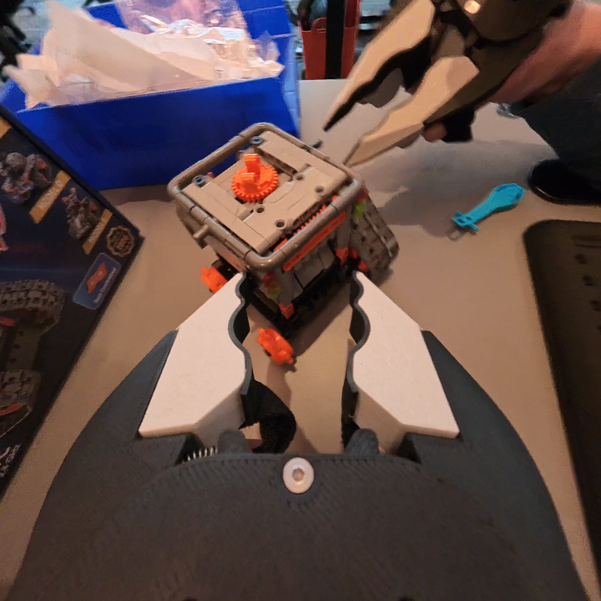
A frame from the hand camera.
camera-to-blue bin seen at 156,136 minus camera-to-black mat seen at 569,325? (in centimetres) 6.6 centimetres
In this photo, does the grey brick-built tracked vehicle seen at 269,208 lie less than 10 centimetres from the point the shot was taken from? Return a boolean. false
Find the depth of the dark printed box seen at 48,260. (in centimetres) 20.7 centimetres
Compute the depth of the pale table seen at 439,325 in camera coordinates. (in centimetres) 22.4 centimetres
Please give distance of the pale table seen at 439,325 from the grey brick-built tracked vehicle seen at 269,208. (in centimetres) 17.9 centimetres
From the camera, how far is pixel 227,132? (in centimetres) 26.5 centimetres
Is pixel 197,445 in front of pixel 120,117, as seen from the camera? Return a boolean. true
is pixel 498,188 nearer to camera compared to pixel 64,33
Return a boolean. false
